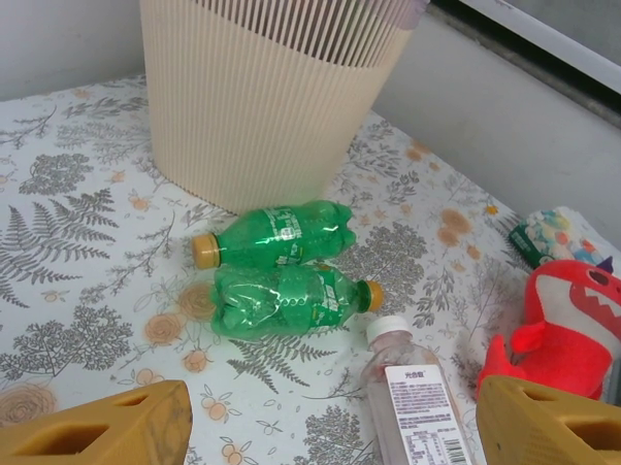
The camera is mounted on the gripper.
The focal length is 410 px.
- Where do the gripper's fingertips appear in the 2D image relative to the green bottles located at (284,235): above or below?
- below
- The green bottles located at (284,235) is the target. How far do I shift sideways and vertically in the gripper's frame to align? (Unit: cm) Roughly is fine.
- 4 cm left / 8 cm down
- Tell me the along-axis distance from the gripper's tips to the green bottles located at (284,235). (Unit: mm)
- 268 mm
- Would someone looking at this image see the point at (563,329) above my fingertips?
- yes
